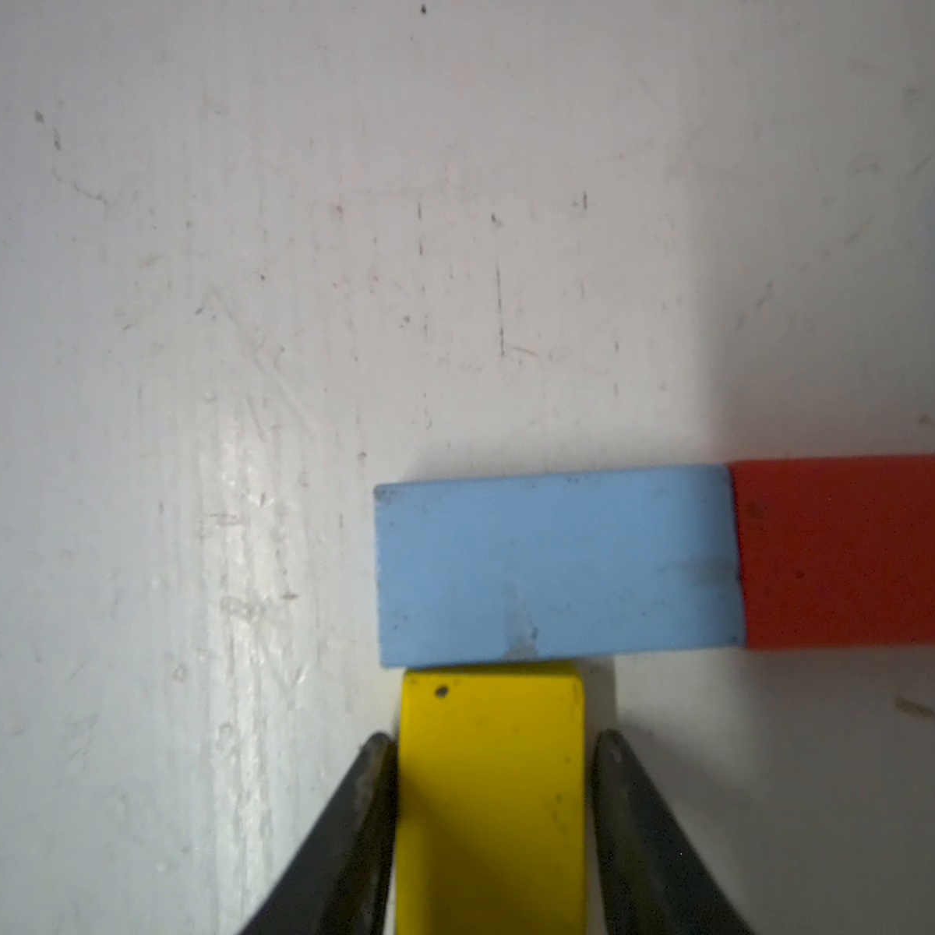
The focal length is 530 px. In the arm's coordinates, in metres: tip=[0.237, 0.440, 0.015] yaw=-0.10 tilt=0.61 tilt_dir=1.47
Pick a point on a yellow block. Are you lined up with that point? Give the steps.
Yellow block: at (492, 795)
Where the gripper would land if lowered straight down: (500, 761)
Gap right in the picture ≈ -0.001 m
Gap up in the picture ≈ 0.000 m
Picture right, in the arm's axes = (cos(yaw), sin(yaw)) = (cos(-0.10), sin(-0.10)) = (0.995, -0.100)
Picture up, in the arm's axes = (-sin(yaw), cos(yaw)) = (0.100, 0.995)
Move = gap right × picture right + gap up × picture up = -0.001 × (0.995, -0.100) + 0.000 × (0.100, 0.995) = (-0.001, 0.000) m
Goal = tip + move = (0.237, 0.440) + (-0.001, 0.000) = (0.236, 0.440) m
Distance to move = √((-0.001)² + 0.000²) = 0.001 m
Lined up (within 0.02 m)? 0.001 < 0.02, so yes
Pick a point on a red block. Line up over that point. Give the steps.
Red block: at (919, 550)
Where the gripper would land if lowered straight down: (500, 761)
Gap right in the picture ≈ 0.071 m
Gap up in the picture ≈ 0.036 m
Picture right, in the arm's axes = (cos(yaw), sin(yaw)) = (cos(-0.10), sin(-0.10)) = (0.995, -0.100)
Picture up, in the arm's axes = (-sin(yaw), cos(yaw)) = (0.100, 0.995)
Move = gap right × picture right + gap up × picture up = 0.071 × (0.995, -0.100) + 0.036 × (0.100, 0.995) = (0.074, 0.029) m
Goal = tip + move = (0.237, 0.440) + (0.074, 0.029) = (0.311, 0.469) m
Distance to move = √(0.074² + 0.029²) = 0.079 m
Already lined up (within 0.02 m)? 0.079 ≥ 0.02, so no
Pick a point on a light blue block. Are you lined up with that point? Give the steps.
Light blue block: at (555, 566)
Where the gripper would land if lowered straight down: (500, 761)
Gap right in the picture ≈ 0.009 m
Gap up in the picture ≈ 0.033 m
Picture right, in the arm's axes = (cos(yaw), sin(yaw)) = (cos(-0.10), sin(-0.10)) = (0.995, -0.100)
Picture up, in the arm's axes = (-sin(yaw), cos(yaw)) = (0.100, 0.995)
Move = gap right × picture right + gap up × picture up = 0.009 × (0.995, -0.100) + 0.033 × (0.100, 0.995) = (0.012, 0.032) m
Goal = tip + move = (0.237, 0.440) + (0.012, 0.032) = (0.249, 0.472) m
Distance to move = √(0.012² + 0.032²) = 0.034 m
Lined up (within 0.02 m)? 0.034 ≥ 0.02, so no
